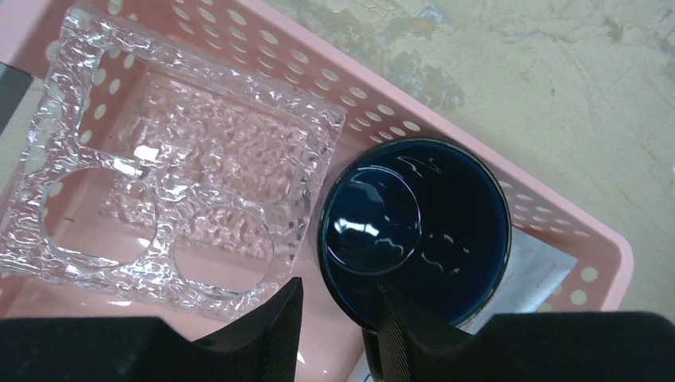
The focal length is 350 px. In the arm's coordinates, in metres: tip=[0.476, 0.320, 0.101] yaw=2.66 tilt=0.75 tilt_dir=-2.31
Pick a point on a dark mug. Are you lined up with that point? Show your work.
Dark mug: pixel (411, 230)
Going straight down, the gripper lands at: (310, 249)
Error right in the image ≈ 0.062 m
Error up in the image ≈ 0.012 m
Image right, in the arm's axes = (cos(yaw), sin(yaw)) = (cos(2.66), sin(2.66)) = (-0.886, 0.463)
Image up, in the arm's axes = (-sin(yaw), cos(yaw)) = (-0.463, -0.886)
Move = error right · image right + error up · image up = 0.062 · (-0.886, 0.463) + 0.012 · (-0.463, -0.886) = (-0.060, 0.018) m
Target = tip + move = (0.476, 0.320) + (-0.060, 0.018) = (0.416, 0.338) m
Distance to move = √((-0.060)² + 0.018²) = 0.063 m
Lined up (within 0.02 m)? 0.063 ≥ 0.02, so no
